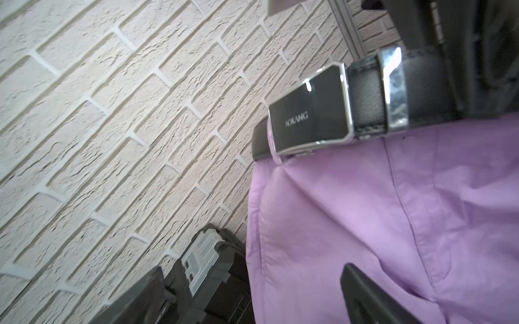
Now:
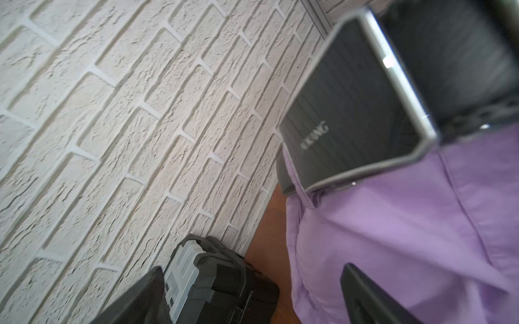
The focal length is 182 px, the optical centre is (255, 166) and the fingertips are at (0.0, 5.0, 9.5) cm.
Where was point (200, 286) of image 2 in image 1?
[219, 268]
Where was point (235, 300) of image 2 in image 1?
[244, 287]
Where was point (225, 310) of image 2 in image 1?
[236, 293]
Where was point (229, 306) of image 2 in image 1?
[239, 290]
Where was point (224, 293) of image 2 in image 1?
[238, 278]
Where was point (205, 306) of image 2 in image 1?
[221, 285]
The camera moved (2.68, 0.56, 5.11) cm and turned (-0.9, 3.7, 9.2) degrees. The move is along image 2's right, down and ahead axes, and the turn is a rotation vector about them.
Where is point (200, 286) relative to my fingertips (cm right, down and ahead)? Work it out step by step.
In image 1: (219, 268)
Lens distortion: small, but non-square pixels can throw off triangulation
Depth ≈ 29.6 cm
Right of the camera ≈ -8.9 cm
Down from the camera ≈ 18.2 cm
From the fingertips = (right, down, depth) − fingertips = (-8.9, 18.2, 29.6) − (0.0, 5.0, 9.5) = (-8.9, 13.2, 20.1) cm
Between the fingers? no
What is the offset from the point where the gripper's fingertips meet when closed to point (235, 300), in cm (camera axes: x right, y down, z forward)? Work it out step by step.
In image 1: (244, 287)
Lens distortion: small
Corrected for the turn = (244, 287) rotated by (0.9, -3.7, -9.2) degrees = (252, 284)
Shift in x = 252 − 235 = 17 px
Pixels from centre = 252 − 255 = -3 px
Depth = (focal length × move right − pixels from centre × move ahead) / shift = (182 × 2.68 − (-3) × 5.11) / 17 = (487.76 − (-15.33)) / 17 = 503.09 / 17 = 29.6 cm
Right of the camera ≈ -3.3 cm
Down from the camera ≈ 20.3 cm
From the fingertips = (right, down, depth) − fingertips = (-3.3, 20.3, 29.6) − (0.0, 5.0, 9.5) = (-3.3, 15.3, 20.1) cm
Between the fingers? no
